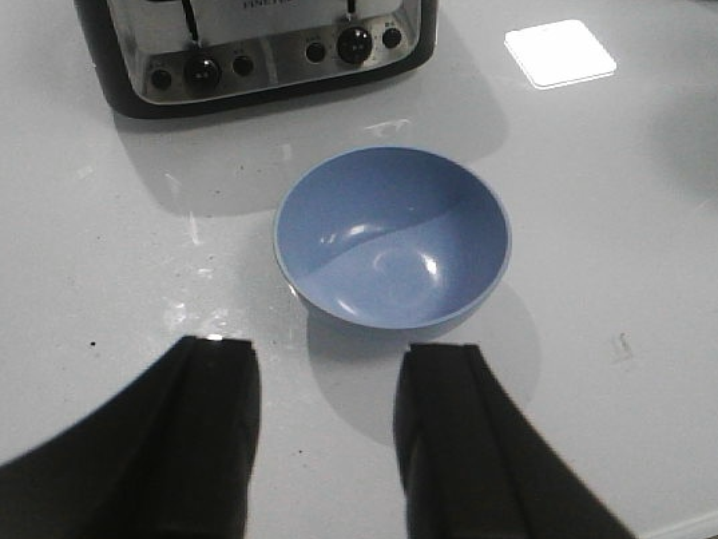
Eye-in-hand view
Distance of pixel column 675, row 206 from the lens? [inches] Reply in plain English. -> The camera sees pixel column 675, row 206 at a depth of 17.8 inches.
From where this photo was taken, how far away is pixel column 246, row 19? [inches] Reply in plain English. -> Pixel column 246, row 19 appears at a camera distance of 17.8 inches.
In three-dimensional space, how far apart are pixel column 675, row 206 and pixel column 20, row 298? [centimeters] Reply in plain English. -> From pixel column 675, row 206 to pixel column 20, row 298 it is 43.4 centimeters.
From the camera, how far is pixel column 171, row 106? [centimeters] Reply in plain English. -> Looking through the camera, pixel column 171, row 106 is about 48.2 centimeters away.
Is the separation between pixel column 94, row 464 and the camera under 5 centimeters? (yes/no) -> No.
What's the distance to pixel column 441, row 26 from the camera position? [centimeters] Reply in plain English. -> Pixel column 441, row 26 appears at a camera distance of 58.2 centimeters.
